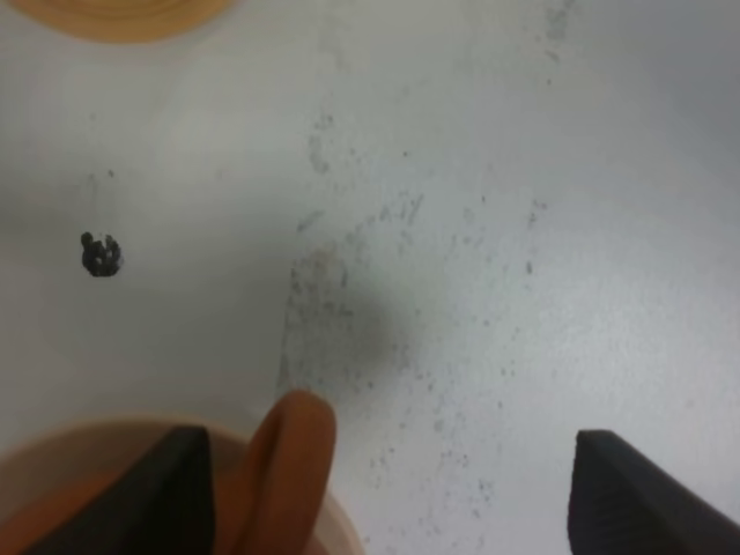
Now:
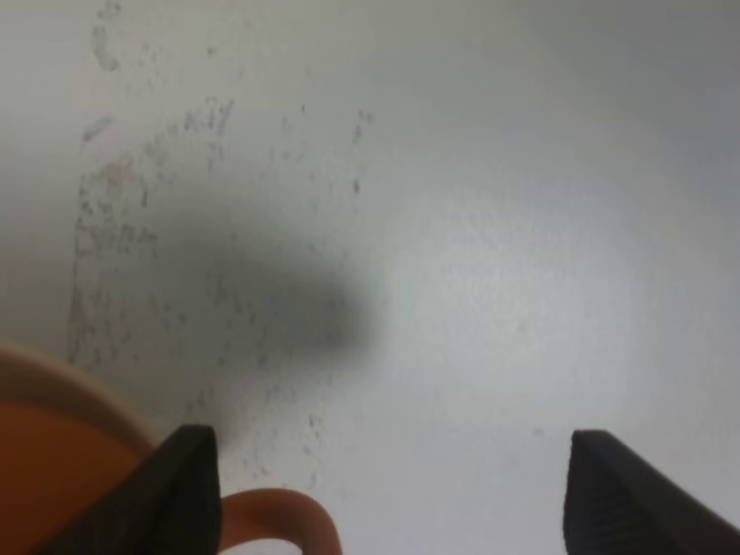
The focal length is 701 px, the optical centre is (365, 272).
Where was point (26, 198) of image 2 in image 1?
[229, 293]
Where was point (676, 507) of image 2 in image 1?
on the gripper
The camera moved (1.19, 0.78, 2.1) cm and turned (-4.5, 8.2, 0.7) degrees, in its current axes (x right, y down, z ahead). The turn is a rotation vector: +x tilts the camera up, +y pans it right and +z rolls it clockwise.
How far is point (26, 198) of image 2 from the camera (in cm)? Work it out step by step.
Same point in image 1: (229, 293)
Lens distortion: small
Corrected for the turn = (229, 293) rotated by (4.5, -8.2, -0.7) degrees = (121, 240)
Parallax in x = 121 − 26 = 95 px
Pixels from centre = 121 − 365 = -244 px
Depth = (focal length × move right − pixels from centre × move ahead) ÷ parallax = (701 × 1.19 − (-244) × 2.1) ÷ 95 = (834.19 − (-512.4)) ÷ 95 = 1346.59 ÷ 95 = 14.2 cm
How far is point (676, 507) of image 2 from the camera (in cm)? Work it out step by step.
Same point in image 1: it moves with the camera, so can't triangulate
Estimated depth ≈ 9.0 cm
